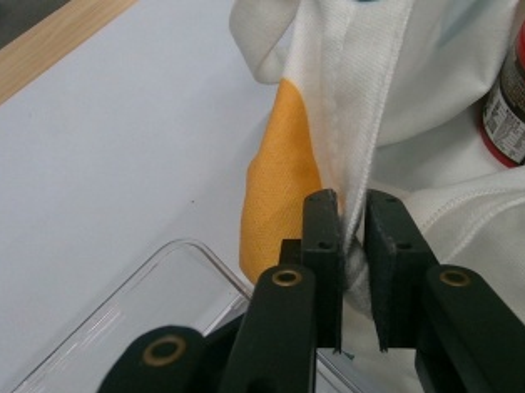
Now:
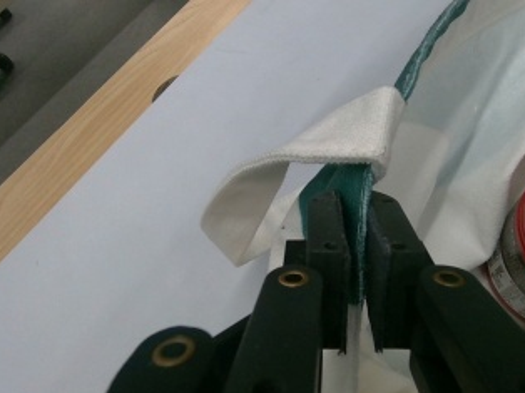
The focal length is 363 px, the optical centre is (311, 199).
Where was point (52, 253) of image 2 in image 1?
[47, 107]
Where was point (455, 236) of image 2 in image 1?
[457, 78]
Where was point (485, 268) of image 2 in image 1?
[480, 123]
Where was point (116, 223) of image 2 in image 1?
[116, 83]
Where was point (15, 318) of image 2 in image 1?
[4, 162]
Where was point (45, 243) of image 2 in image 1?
[40, 99]
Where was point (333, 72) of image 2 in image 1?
out of view
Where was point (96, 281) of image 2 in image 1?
[92, 132]
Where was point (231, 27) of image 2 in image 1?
out of view
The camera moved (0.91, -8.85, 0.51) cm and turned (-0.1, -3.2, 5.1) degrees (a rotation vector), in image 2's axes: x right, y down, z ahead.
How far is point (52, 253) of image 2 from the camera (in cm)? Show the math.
Match in image 1: (47, 107)
Lens distortion: small
Without the rotation = (47, 107) rotated by (0.1, 3.2, -5.1) degrees = (70, 132)
Shift in y = 132 - 253 = -121 px
Pixels from centre = 132 - 199 = -67 px
Depth = (focal length * move down - pixels from centre * move ahead) / shift = (363 * (-8.85) - (-67) * 0.51) / (-121) = (-3212.55 - (-34.17)) / (-121) = -3178.38 / (-121) = 26.3 cm
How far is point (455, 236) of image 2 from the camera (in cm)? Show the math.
Match in image 1: (457, 78)
Lens distortion: small
Without the rotation = (457, 78) rotated by (0.1, 3.2, -5.1) degrees = (469, 61)
Shift in y = 61 - 236 = -175 px
Pixels from centre = 61 - 199 = -138 px
Depth = (focal length * move down - pixels from centre * move ahead) / shift = (363 * (-8.85) - (-138) * 0.51) / (-175) = (-3212.55 - (-70.38)) / (-175) = -3142.17 / (-175) = 18.0 cm
